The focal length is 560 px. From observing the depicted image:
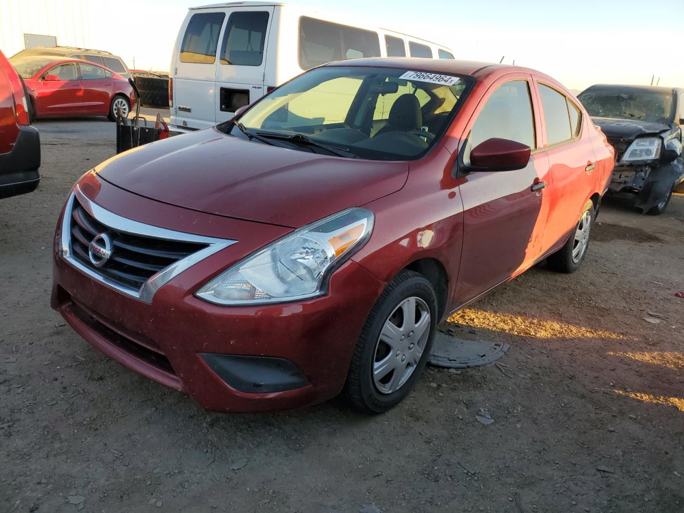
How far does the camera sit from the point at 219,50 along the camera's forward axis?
737 centimetres

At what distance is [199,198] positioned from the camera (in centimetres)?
235

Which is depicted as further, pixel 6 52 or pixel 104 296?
pixel 6 52

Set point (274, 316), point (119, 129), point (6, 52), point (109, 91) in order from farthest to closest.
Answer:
point (6, 52) → point (109, 91) → point (119, 129) → point (274, 316)

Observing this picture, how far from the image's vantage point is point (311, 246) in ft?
7.18

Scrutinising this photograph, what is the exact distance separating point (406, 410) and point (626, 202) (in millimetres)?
7293

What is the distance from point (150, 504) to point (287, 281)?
968 mm

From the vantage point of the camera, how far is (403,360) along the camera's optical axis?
106 inches

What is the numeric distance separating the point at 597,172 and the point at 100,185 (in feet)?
12.6

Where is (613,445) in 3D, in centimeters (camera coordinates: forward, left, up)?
(265, -129, -89)

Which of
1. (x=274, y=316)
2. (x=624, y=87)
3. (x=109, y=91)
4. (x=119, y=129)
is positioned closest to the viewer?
(x=274, y=316)

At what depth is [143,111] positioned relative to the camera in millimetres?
16953

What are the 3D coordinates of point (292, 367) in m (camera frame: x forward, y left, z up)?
(2.20, 0.20, -0.44)

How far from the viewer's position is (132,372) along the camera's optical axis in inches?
112

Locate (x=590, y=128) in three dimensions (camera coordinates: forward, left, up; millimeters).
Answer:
(4711, -2092, 1076)

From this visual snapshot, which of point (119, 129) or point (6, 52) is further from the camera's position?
point (6, 52)

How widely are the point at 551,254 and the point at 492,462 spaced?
2.45 meters

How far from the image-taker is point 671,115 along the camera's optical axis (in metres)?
8.29

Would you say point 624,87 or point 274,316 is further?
point 624,87

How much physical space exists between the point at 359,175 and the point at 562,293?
8.87 feet

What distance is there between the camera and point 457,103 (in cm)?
310

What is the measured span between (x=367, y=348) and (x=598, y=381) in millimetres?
1635

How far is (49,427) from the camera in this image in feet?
7.98
